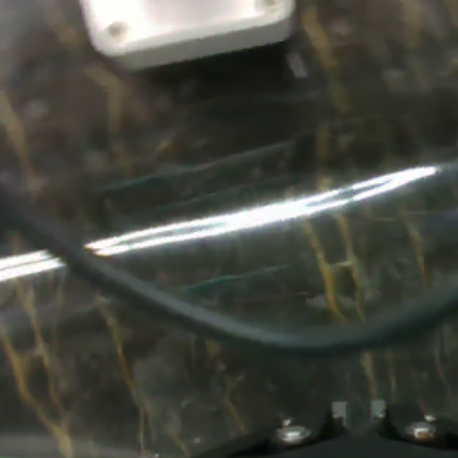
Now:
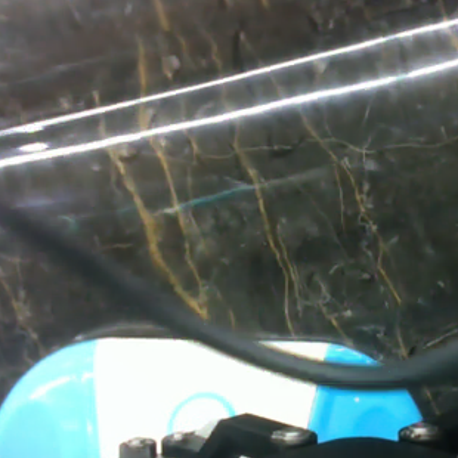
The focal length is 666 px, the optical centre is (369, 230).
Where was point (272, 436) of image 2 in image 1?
on the gripper
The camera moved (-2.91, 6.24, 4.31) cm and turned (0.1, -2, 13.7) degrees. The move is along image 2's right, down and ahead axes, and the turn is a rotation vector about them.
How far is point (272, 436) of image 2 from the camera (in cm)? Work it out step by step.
In image 1: it moves with the camera, so can't triangulate
Depth by eye: about 13.7 cm
